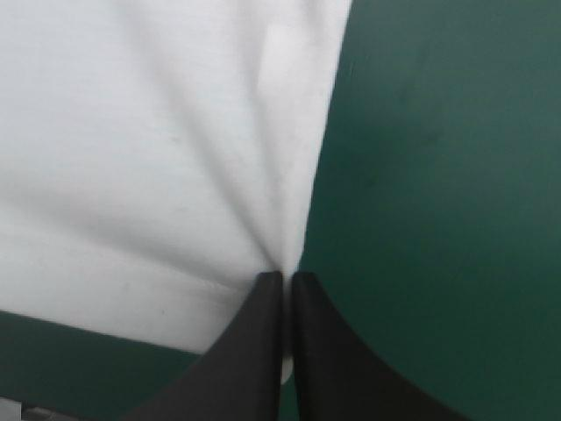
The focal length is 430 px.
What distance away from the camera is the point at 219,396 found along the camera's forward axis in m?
0.065

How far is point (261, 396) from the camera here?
67mm

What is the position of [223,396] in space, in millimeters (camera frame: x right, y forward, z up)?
(-8, 65, -31)

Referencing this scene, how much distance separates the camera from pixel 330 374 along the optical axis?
2.85 inches

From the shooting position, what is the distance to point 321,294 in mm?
102

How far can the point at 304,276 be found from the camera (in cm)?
11.5

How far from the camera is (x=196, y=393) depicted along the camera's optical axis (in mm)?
66

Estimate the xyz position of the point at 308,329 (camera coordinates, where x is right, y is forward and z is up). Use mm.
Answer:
(6, 88, -28)

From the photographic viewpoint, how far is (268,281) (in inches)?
4.36

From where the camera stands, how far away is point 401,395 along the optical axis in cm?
6.6

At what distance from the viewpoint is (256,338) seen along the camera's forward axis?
84 mm

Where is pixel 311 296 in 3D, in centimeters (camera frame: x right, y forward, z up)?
(0.8, 10.2, -2.5)
